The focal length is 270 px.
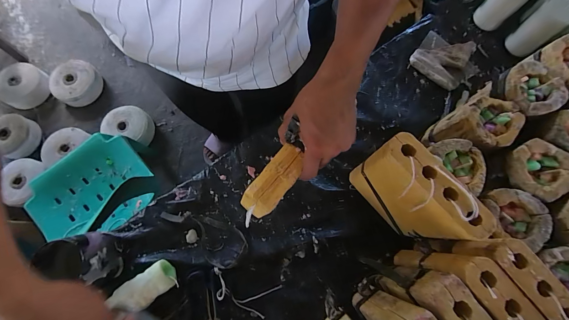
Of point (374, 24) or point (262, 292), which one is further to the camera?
point (262, 292)

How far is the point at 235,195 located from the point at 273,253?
131 millimetres

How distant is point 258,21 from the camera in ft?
1.021

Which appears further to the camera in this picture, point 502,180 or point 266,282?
point 266,282

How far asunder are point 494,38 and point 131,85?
1.420 m

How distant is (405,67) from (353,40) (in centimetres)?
34.9

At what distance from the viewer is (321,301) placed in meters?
0.484

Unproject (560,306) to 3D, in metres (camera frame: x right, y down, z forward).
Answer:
(0.317, 0.168, 0.315)

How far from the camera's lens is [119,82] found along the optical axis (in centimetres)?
133.7

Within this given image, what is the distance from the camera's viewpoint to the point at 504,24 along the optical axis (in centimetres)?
61.5

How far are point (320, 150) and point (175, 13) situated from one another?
0.681 feet

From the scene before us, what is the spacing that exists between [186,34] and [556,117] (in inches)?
21.78

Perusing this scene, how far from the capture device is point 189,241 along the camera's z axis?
512 mm

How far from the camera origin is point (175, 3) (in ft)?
0.834

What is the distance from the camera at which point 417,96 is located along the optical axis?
23.54 inches

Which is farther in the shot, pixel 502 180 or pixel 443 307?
pixel 502 180

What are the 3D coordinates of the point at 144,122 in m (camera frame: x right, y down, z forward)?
(-0.623, -0.167, 1.217)

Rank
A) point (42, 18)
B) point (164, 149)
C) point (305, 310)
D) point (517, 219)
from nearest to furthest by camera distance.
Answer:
point (517, 219)
point (305, 310)
point (164, 149)
point (42, 18)

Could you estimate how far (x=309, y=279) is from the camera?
1.628 ft

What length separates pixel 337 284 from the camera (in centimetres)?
49.1

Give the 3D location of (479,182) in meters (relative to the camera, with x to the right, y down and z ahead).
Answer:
(0.283, 0.032, 0.399)

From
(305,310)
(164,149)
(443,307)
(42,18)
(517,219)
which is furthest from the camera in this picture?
(42,18)

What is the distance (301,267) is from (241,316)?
13.3 centimetres
